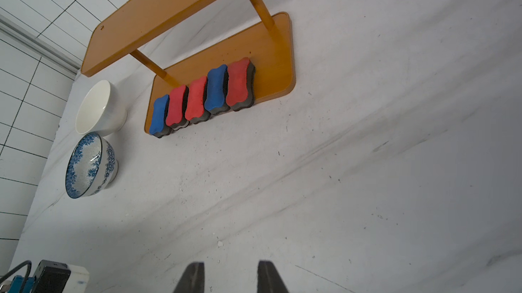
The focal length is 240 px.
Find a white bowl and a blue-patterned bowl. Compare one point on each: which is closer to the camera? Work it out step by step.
White bowl: pixel (102, 114), depth ≈ 46.8 cm
Blue-patterned bowl: pixel (100, 166), depth ≈ 42.1 cm
Compare the depths: 42.1 < 46.8
Answer: blue-patterned bowl
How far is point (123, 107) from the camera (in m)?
0.524
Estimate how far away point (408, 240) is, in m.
0.205
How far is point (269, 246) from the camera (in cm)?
26.6
